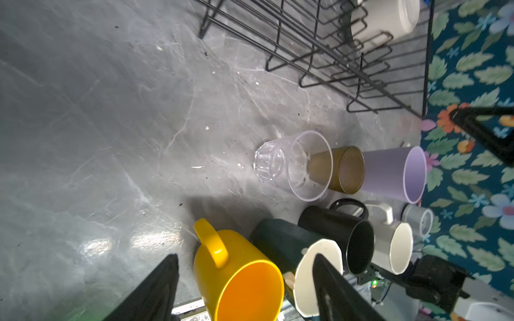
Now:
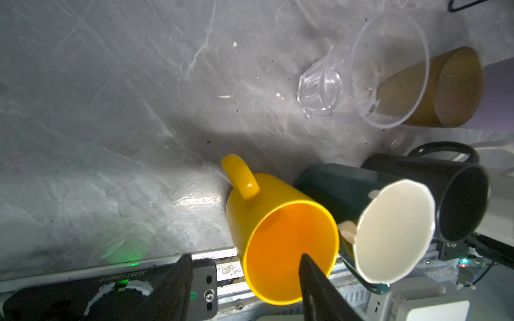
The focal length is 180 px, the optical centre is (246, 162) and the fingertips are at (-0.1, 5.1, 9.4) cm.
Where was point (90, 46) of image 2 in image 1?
[79, 127]
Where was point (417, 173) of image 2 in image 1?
[333, 224]
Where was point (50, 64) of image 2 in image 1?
[35, 142]
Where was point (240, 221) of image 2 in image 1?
[210, 283]
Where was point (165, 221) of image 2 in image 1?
[132, 283]
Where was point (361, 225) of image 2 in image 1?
[297, 275]
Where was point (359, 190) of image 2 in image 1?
[295, 247]
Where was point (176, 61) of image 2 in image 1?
[158, 140]
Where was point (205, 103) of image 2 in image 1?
[180, 173]
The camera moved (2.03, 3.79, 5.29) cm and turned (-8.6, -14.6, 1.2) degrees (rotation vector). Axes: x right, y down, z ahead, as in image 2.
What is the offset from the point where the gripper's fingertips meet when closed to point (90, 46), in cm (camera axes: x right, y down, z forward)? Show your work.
Match in image 1: (79, 127)
Lens distortion: small
With the camera's turn undone = (79, 127) rotated by (8.6, 14.6, -1.2) degrees = (144, 109)
Disparity in y = 109 − 46 = 63 px
Pixels from centre = 109 − 162 = -53 px
Depth = (focal length × move down − pixels from centre × move ahead) / disparity = (180 × 3.79 − (-53) × 5.29) / 63 = (682.2 − (-280.37)) / 63 = 962.57 / 63 = 15.3 cm
Right of the camera ≈ -13.3 cm
Down from the camera ≈ -9.4 cm
From the fingertips = (right, down, depth) − fingertips = (-13.3, -9.4, 15.3) − (-0.1, 5.1, 9.4) = (-13.2, -14.5, 5.9) cm
Is that point where the fingertips would close? no
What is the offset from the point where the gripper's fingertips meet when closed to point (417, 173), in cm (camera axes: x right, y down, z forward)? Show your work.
Match in image 1: (333, 224)
Lens distortion: small, but non-square pixels can throw off triangulation
Depth ≈ 20.4 cm
Right of the camera = (x − centre x) × depth / focal length = (417 − 246) × 20.4 / 180 = 19.4 cm
Down from the camera = (y − centre y) × depth / focal length = (173 − 162) × 20.4 / 180 = 1.2 cm
From the fingertips = (right, down, depth) − fingertips = (19.4, 1.2, 20.4) − (-0.1, 5.1, 9.4) = (19.5, -3.9, 11.0) cm
Is that point where the fingertips would close? no
